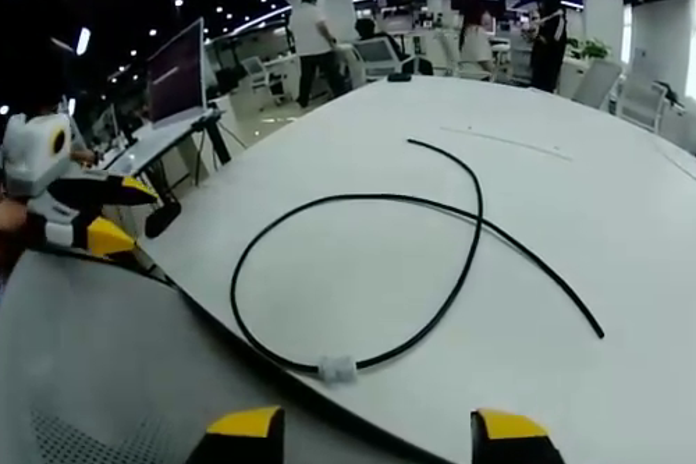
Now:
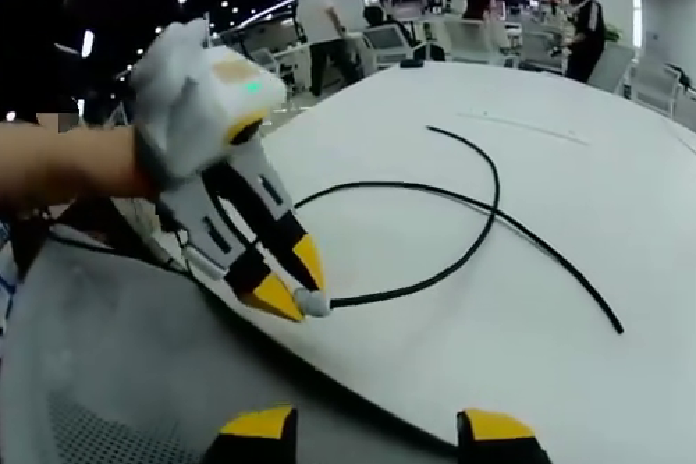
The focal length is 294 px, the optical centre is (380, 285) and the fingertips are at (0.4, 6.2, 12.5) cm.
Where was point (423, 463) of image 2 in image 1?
out of view
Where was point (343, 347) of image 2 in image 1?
[328, 359]
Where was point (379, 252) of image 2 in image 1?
[366, 265]
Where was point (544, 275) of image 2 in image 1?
[530, 283]
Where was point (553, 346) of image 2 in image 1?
[537, 353]
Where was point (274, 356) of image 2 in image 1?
[258, 366]
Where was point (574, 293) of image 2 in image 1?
[558, 301]
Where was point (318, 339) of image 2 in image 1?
[303, 350]
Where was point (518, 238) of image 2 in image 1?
[504, 247]
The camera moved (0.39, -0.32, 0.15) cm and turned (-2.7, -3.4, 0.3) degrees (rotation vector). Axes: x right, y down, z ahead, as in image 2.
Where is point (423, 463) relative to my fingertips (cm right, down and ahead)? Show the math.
Same point in image 1: out of view, so can't triangulate
Estimated depth ≈ 18.5 cm
Right of the camera ≈ 3.1 cm
Down from the camera ≈ 13.0 cm
Offset = (right, down, depth) − fingertips = (3.1, 13.0, 18.5) − (0.4, 6.2, 12.5) = (2.7, 6.8, 6.0) cm
Between the fingers? no
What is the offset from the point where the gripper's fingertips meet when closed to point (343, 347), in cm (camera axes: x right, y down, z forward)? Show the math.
Same point in image 1: (328, 359)
Lens distortion: small
With the camera's turn undone = (328, 359) rotated by (2.7, 3.4, -0.3) degrees = (347, 344)
Parallax in x = 347 − 343 = 4 px, too small to triangulate
Estimated depth ≈ 26.8 cm
Right of the camera ≈ -3.5 cm
Down from the camera ≈ 5.8 cm
Offset = (right, down, depth) − fingertips = (-3.5, 5.8, 26.8) − (0.4, 6.2, 12.5) = (-3.9, -0.4, 14.3) cm
Between the fingers? no
